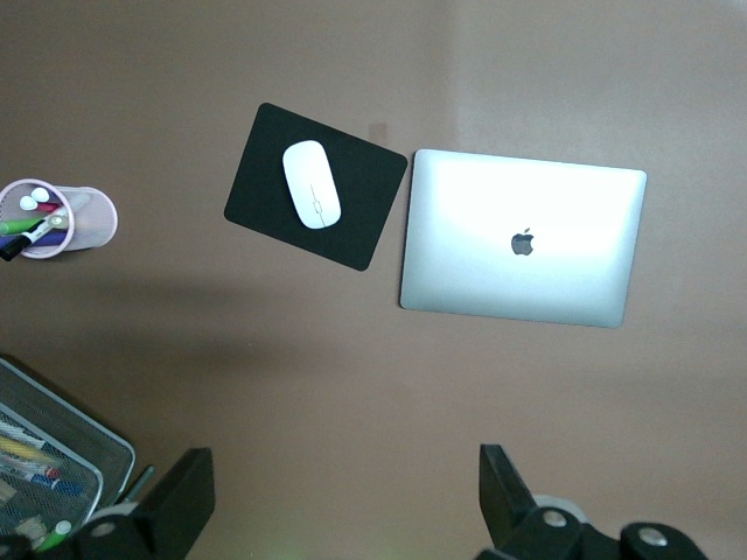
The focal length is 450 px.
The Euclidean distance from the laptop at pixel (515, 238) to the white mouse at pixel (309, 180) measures 11 inches.
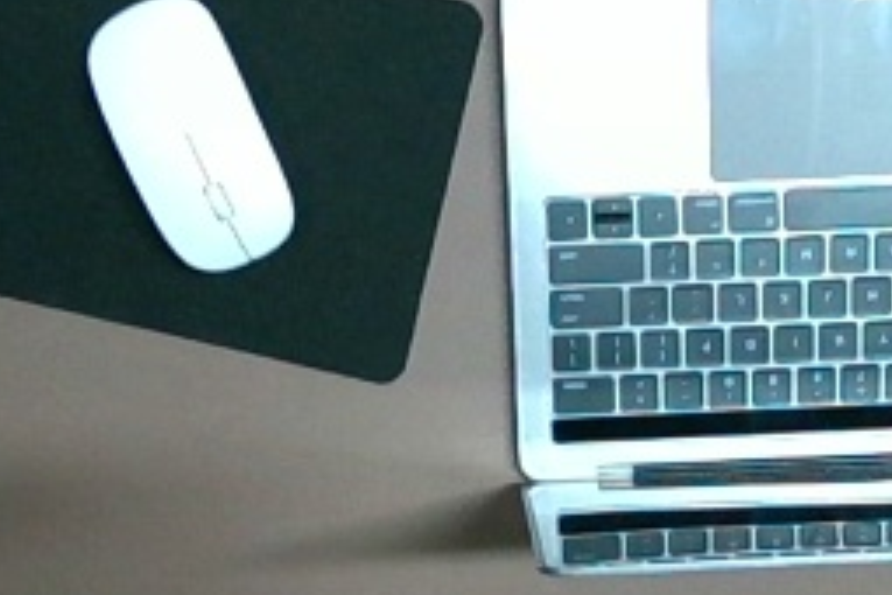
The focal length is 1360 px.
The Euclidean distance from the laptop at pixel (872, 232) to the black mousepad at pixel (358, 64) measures 9 inches.
